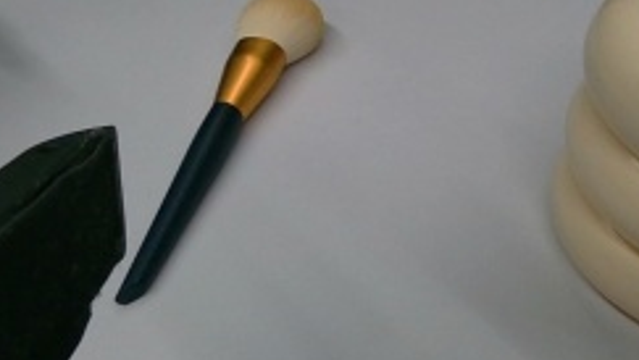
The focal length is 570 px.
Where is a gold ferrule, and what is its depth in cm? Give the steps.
Location: (253, 64)
Opposite edges: (228, 66), (272, 88)
Apparent size = √((272 − 228)² + (88 − 66)²) = 49 px
True size ≈ 2.5 cm
Distance from the camera = focal length × true size ÷ apparent size = 570 × 2.5 ÷ 49 = 29.1 cm
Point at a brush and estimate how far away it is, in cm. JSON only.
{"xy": [282, 27], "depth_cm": 30.4}
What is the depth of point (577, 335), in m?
0.19
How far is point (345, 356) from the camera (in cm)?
19.4
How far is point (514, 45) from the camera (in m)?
0.32
